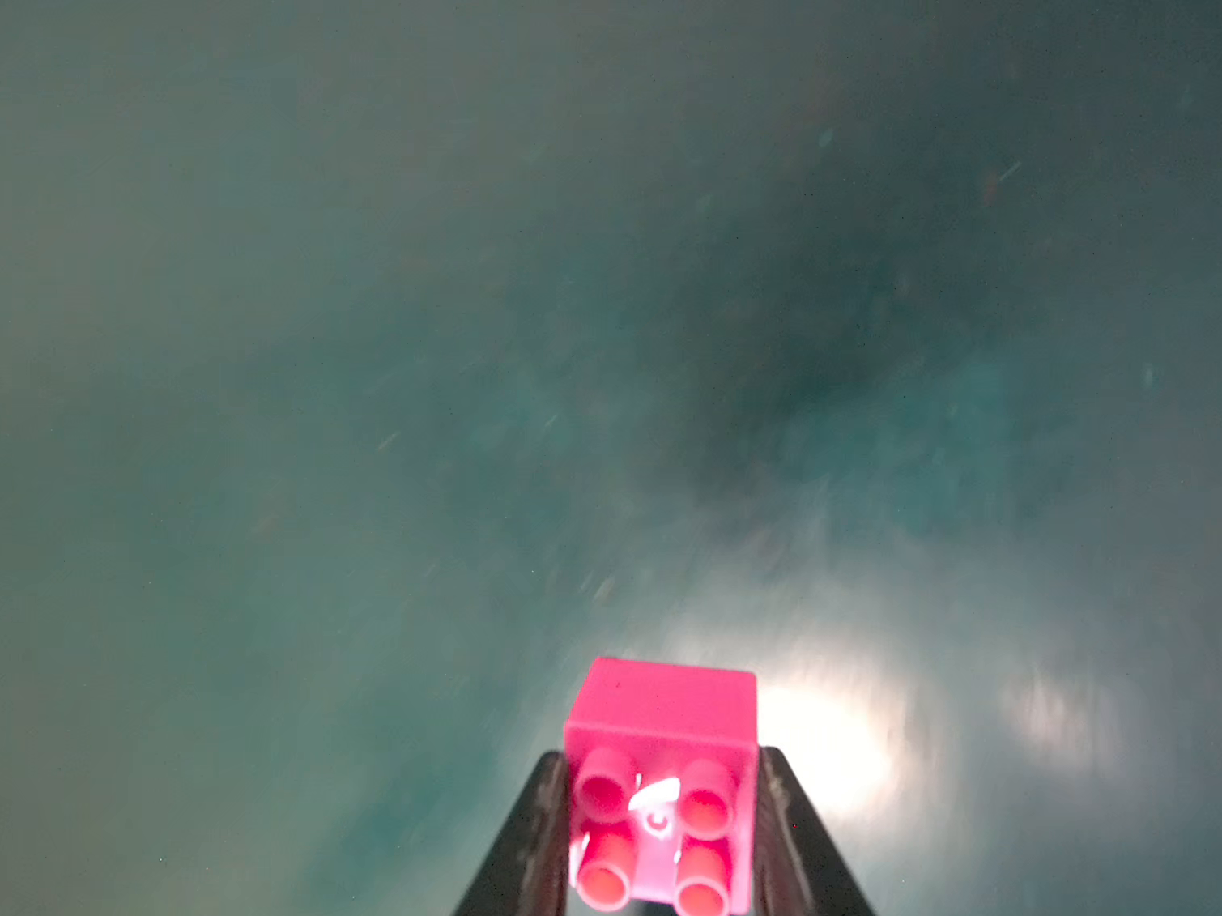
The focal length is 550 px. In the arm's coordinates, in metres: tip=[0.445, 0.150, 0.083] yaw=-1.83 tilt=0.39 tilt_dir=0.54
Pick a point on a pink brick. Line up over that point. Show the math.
Pink brick: at (655, 717)
Going straight down, the gripper lands at: (641, 790)
Error right in the picture ≈ 0.003 m
Error up in the picture ≈ 0.016 m
Picture right, in the arm's axes = (cos(yaw), sin(yaw)) = (cos(-1.83), sin(-1.83)) = (-0.256, -0.967)
Picture up, in the arm's axes = (-sin(yaw), cos(yaw)) = (0.967, -0.256)
Move = error right × picture right + error up × picture up = 0.003 × (-0.256, -0.967) + 0.016 × (0.967, -0.256) = (0.015, -0.007) m
Target = tip + move = (0.445, 0.150) + (0.015, -0.007) = (0.460, 0.143) m
Length of the move = √(0.015² + (-0.007)²) = 0.017 m
Lined up before the move (within 0.02 m)? 0.017 < 0.02, so yes
